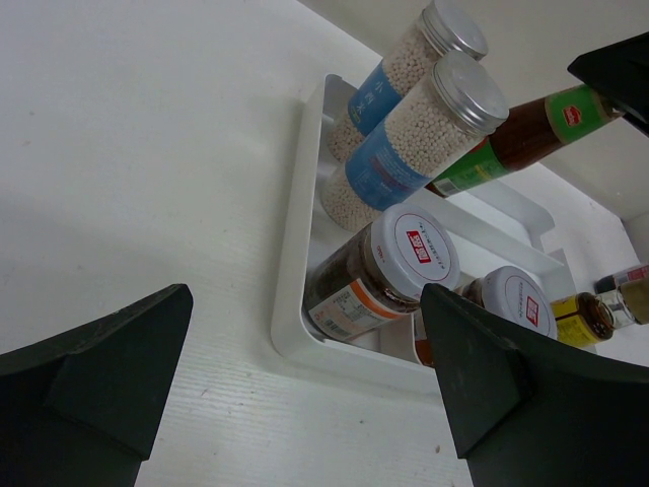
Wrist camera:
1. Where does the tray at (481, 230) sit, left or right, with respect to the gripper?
right
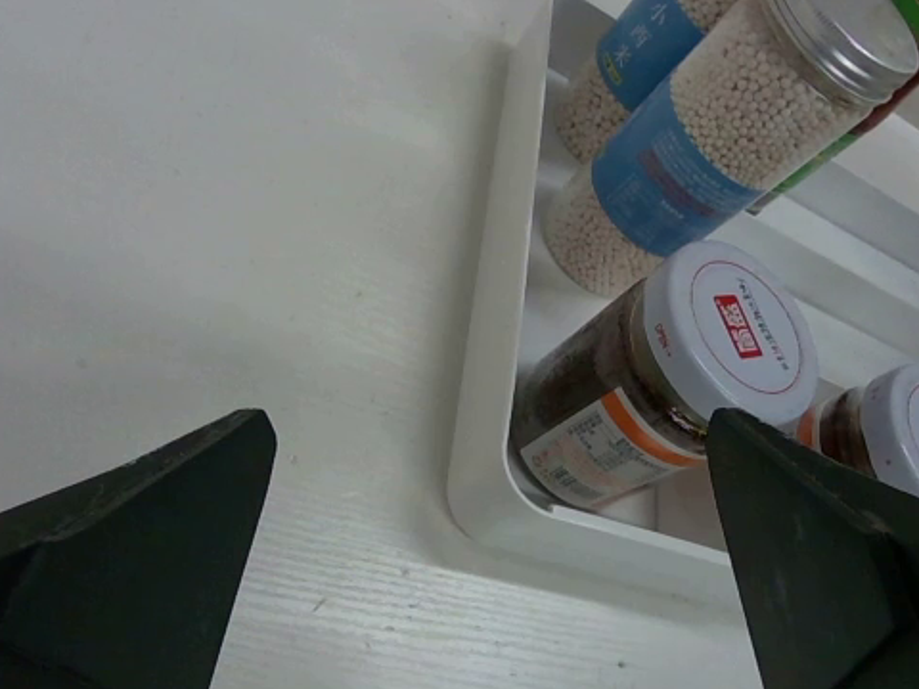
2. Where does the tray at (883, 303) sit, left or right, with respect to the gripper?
right
